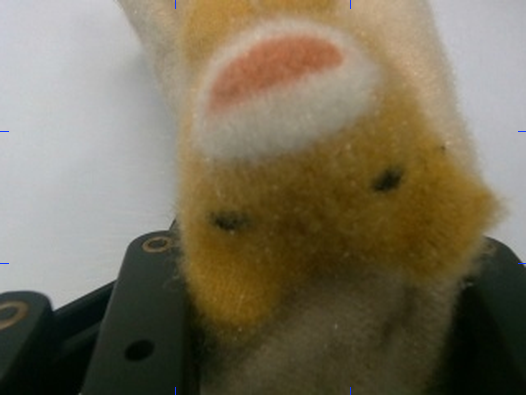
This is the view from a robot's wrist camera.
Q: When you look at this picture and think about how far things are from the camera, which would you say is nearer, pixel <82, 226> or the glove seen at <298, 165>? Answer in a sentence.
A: The glove seen at <298, 165> is closer to the camera.
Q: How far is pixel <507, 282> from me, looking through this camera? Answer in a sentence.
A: It's 6.7 cm away.
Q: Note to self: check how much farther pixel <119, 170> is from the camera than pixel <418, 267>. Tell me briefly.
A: By about 6.8 cm.
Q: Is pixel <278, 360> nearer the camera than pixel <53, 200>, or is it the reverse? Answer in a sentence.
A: Pixel <278, 360> is closer to the camera.
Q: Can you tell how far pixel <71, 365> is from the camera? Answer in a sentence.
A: I'd estimate 7.0 cm.
